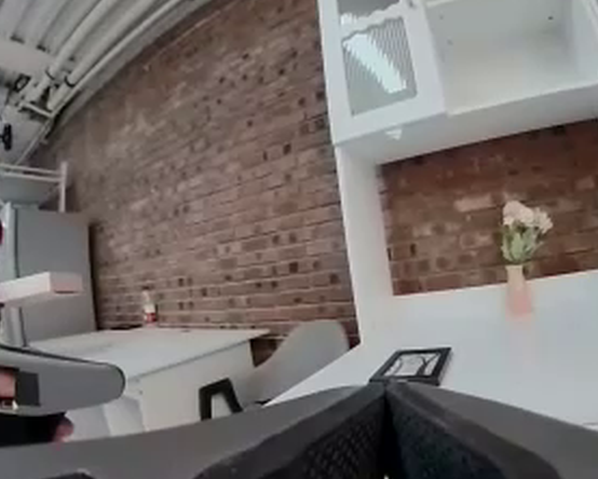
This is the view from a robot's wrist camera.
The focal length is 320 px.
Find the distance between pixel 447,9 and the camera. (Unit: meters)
approximately 0.683 m
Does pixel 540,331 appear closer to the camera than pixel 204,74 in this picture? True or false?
true
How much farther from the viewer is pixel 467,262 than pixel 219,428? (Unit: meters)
approximately 0.831 m
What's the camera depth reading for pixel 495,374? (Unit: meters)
approximately 0.412 m
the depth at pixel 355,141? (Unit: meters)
approximately 0.808 m
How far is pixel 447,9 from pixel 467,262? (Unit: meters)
approximately 0.742 m
